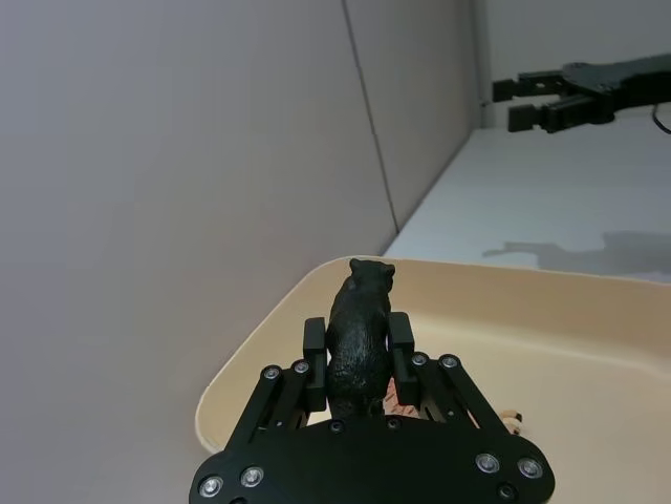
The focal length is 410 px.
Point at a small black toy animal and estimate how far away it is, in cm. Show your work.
Position in the image: (360, 366)
Opposite edges: (326, 337), (385, 339)
Size in pixels = sqrt((385 - 326)^2 + (339 - 337)^2) = 59 px
Real size ≈ 2.3 cm
Distance = focal length * real size / size in pixels = 410 * 2.3 / 59 = 16.0 cm
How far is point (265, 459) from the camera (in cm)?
11.2
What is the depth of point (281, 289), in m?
0.41
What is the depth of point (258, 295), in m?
0.39
